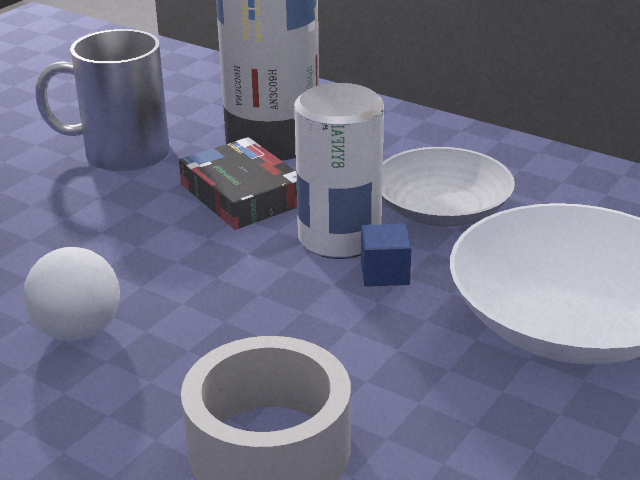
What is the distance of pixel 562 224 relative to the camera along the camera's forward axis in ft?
2.661

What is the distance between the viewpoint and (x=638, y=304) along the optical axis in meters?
0.769

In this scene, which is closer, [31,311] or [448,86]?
[31,311]

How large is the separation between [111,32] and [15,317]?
30.8 centimetres

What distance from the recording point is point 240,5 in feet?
2.947

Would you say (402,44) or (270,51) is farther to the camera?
(402,44)

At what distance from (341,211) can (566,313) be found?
0.180 m

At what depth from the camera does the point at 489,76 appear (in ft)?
4.185

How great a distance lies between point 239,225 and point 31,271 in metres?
0.196

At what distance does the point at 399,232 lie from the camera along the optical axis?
31.62 inches

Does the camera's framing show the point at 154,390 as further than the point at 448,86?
No

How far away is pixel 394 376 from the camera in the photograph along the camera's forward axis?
28.20 inches

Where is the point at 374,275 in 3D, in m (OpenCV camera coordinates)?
(0.040, 0.026, 0.798)

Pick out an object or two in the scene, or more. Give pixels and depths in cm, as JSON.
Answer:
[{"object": "bowl", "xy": [555, 280], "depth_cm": 79.9}]

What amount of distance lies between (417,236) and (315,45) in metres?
0.203

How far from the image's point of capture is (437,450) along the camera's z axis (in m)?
0.657

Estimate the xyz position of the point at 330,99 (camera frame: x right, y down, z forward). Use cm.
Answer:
(0.8, -10.3, 79.5)

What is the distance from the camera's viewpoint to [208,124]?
1036mm
